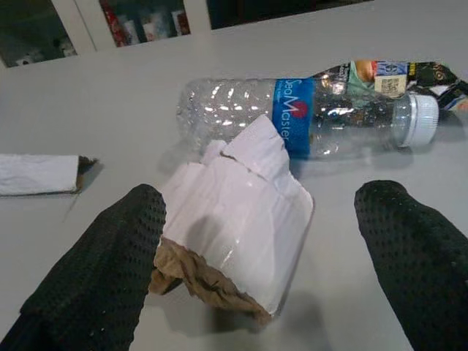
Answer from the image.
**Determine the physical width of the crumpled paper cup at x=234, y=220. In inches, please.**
3.3 inches

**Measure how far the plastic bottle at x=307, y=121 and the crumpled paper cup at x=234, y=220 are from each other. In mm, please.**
79 millimetres

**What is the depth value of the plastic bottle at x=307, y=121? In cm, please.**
17.7 centimetres

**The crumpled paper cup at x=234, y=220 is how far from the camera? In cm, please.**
13.8 centimetres

